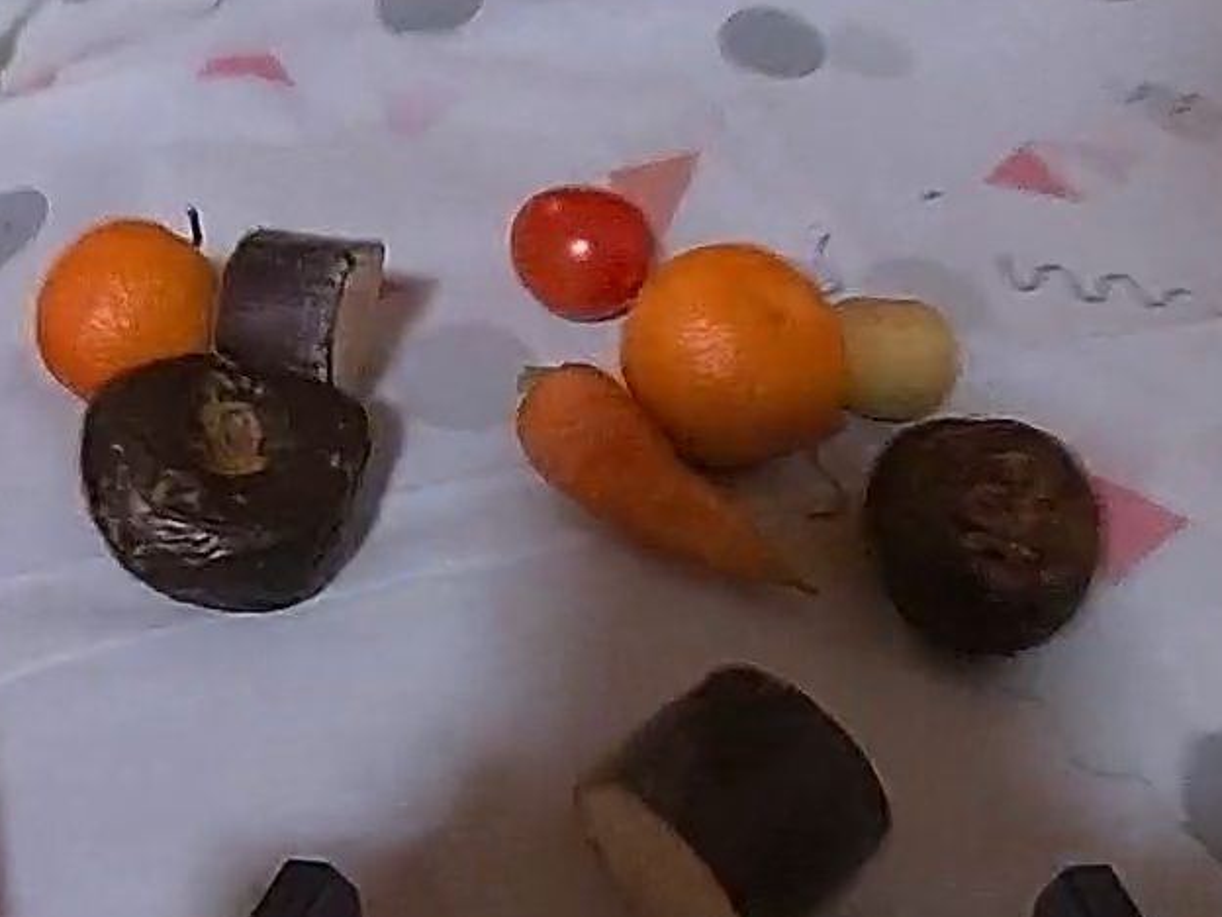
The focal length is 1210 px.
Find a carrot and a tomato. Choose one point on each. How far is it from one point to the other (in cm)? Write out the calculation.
Carrot: pixel (645, 477), depth ≈ 20.1 cm
Tomato: pixel (580, 251), depth ≈ 23.4 cm
Gap in the image plane ≈ 4.9 cm
Depth gap = 23.4 - 20.1 = 3.3 cm
Distance = sqrt(gap in the image plane^2 + depth gap^2) = sqrt(4.9^2 + 3.3^2) = 5.9 cm
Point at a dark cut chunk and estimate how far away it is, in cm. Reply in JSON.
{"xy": [737, 823], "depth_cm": 14.1}
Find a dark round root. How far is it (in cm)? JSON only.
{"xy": [224, 486], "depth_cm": 17.8}
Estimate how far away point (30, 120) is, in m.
0.267
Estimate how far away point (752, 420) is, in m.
0.207
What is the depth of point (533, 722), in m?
0.183
